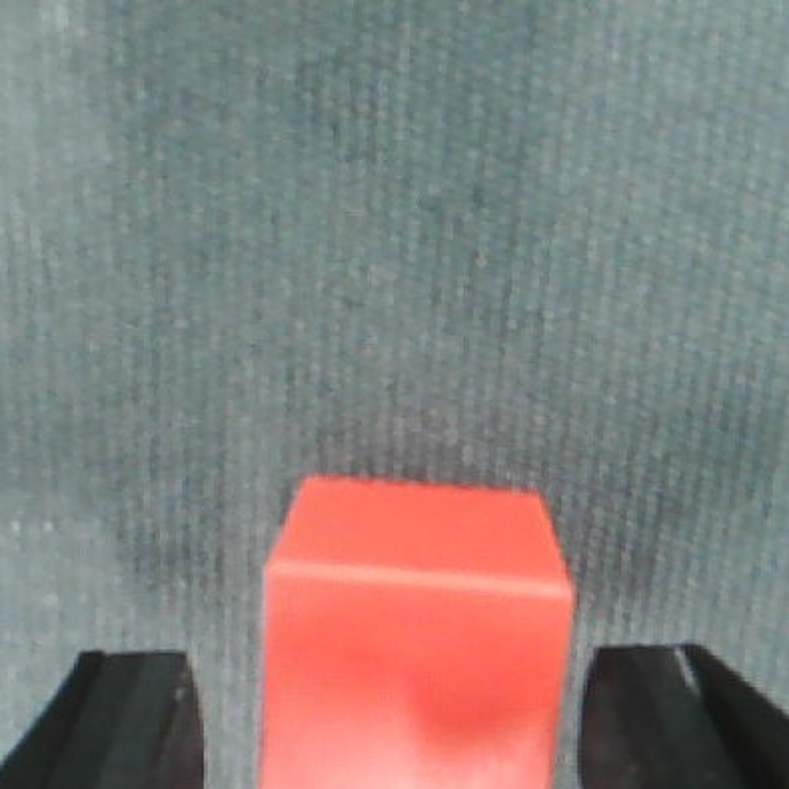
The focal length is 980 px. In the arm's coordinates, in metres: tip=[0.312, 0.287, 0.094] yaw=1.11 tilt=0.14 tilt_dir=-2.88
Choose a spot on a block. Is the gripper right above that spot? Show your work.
Block: pixel (416, 690)
Going straight down, the gripper lands at: (379, 687)
Gap right in the picture ≈ 0.004 m
Gap up in the picture ≈ 0.008 m
Picture right, in the arm's axes = (cos(yaw), sin(yaw)) = (cos(1.11), sin(1.11)) = (0.445, 0.896)
Picture up, in the arm's axes = (-sin(yaw), cos(yaw)) = (-0.896, 0.445)
Move = gap right × picture right + gap up × picture up = 0.004 × (0.445, 0.896) + 0.008 × (-0.896, 0.445) = (-0.005, 0.007) m
Goal = tip + move = (0.312, 0.287) + (-0.005, 0.007) = (0.307, 0.294) m
Length of the move = √((-0.005)² + 0.007²) = 0.009 m
Lined up (within 0.02 m)? 0.009 < 0.02, so yes
